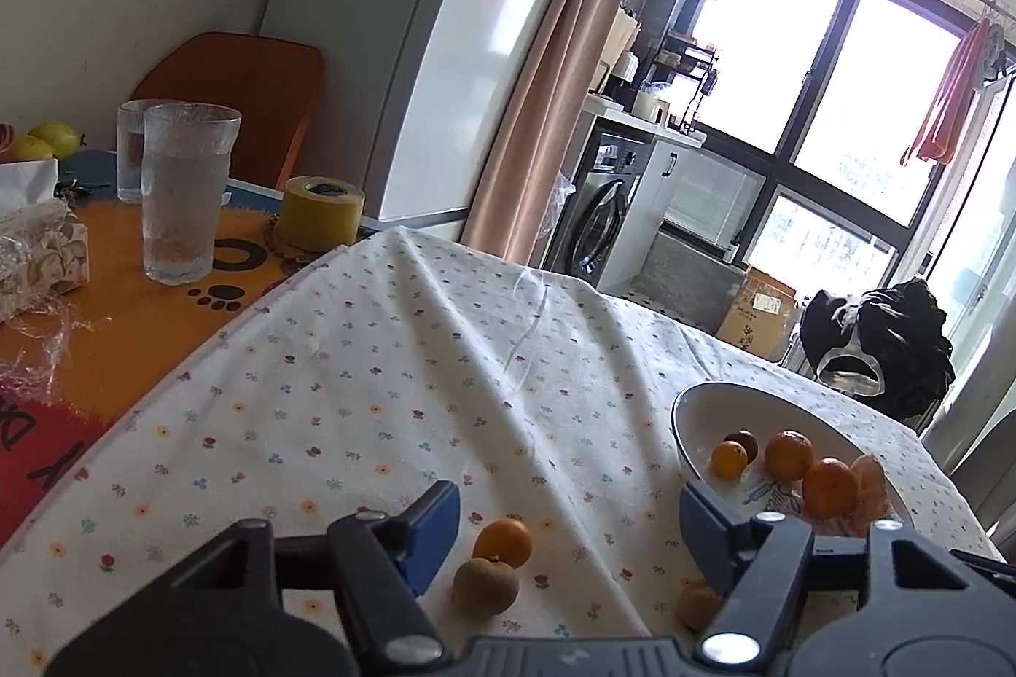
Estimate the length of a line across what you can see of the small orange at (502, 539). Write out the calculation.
Actual size ≈ 2.5 cm
Opposite edges: (478, 534), (532, 547)
Size in the image = √((532 - 478)² + (547 - 534)²) = 56 px
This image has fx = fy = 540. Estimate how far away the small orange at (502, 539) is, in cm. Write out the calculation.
Distance from the camera = focal length · actual size / size in the image = 540 · 2.5 / 56 = 24.1 cm
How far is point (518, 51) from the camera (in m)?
1.065
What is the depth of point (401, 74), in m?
0.849
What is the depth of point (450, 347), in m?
0.372
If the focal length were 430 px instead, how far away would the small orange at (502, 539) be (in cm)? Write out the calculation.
Distance from the camera = focal length · actual size / size in the image = 430 · 2.5 / 56 = 19.2 cm
